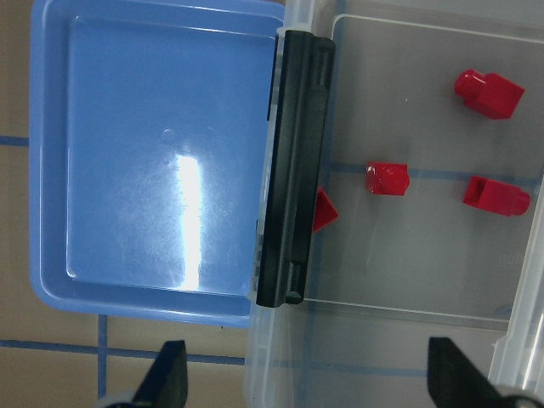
Depth of the knob-topped red block at (387, 178) from the viewer?
(A) 0.373 m
(B) 0.562 m
(C) 0.247 m
(D) 0.164 m
=> A
Judging from the image, how far is the spot at pixel (89, 370) from the knob-topped red block at (387, 178)?
(A) 0.883 m
(B) 0.186 m
(C) 0.405 m
(D) 0.085 m
=> C
Now find how far the spot at pixel (342, 68) is from the spot at pixel (291, 198).
(A) 0.611 m
(B) 0.305 m
(C) 0.432 m
(D) 0.216 m
=> D
the camera and the spot at pixel (291, 198) more than 0.2 m apart?
(A) Yes
(B) No
=> A
Kindly provide the distance between the spot at pixel (172, 281) and the spot at pixel (402, 238).
(A) 0.477 m
(B) 1.568 m
(C) 0.865 m
(D) 0.263 m
=> D
Determine the distance from the spot at pixel (403, 285) to the spot at pixel (232, 157).
(A) 0.066 m
(B) 0.239 m
(C) 0.035 m
(D) 0.126 m
=> B
what is distance of the spot at pixel (232, 157) to the camera
(A) 1.808 m
(B) 0.878 m
(C) 0.426 m
=> C
What's the camera depth reading for the spot at pixel (342, 68)?
(A) 0.710 m
(B) 0.410 m
(C) 1.227 m
=> B
